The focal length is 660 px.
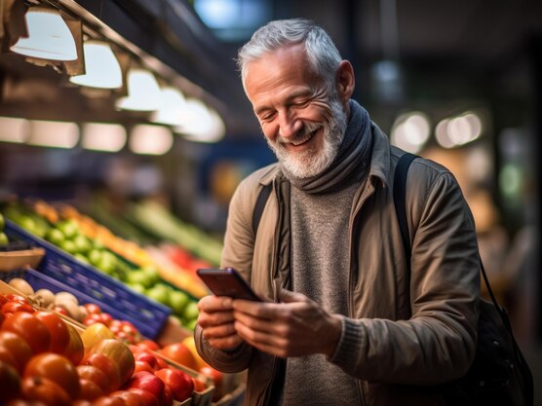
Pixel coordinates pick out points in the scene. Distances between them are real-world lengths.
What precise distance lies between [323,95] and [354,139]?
0.68 feet

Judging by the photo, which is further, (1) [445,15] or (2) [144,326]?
(1) [445,15]

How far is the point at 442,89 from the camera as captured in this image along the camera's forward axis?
57.1 feet

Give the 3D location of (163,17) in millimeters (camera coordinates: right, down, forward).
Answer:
(-594, -1027, 3620)

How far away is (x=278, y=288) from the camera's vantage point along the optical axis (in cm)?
237

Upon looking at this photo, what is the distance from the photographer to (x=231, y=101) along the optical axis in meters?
6.65

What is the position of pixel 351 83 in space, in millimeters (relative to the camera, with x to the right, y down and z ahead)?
(297, -443, 2438)

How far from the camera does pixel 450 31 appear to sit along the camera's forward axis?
13.3 meters

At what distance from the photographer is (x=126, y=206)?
8.26 meters

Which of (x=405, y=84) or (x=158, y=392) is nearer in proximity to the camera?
(x=158, y=392)

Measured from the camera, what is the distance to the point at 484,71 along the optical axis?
16.3 m

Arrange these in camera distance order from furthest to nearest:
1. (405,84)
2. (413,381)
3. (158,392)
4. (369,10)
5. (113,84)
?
(405,84) > (369,10) > (113,84) > (158,392) > (413,381)

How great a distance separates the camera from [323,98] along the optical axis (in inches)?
90.2

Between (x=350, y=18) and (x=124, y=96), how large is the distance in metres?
4.07

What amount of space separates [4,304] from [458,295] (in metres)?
1.60

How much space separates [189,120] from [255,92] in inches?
123

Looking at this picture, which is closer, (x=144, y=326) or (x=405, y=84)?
(x=144, y=326)

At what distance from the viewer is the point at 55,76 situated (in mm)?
3972

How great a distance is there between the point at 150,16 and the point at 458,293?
2.26 metres

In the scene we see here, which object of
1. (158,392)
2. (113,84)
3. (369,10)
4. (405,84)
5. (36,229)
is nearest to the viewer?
(158,392)

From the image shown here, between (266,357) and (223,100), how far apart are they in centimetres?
409

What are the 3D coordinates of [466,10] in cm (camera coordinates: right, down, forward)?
(338, -334, 1147)

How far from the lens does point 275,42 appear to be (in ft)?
7.51
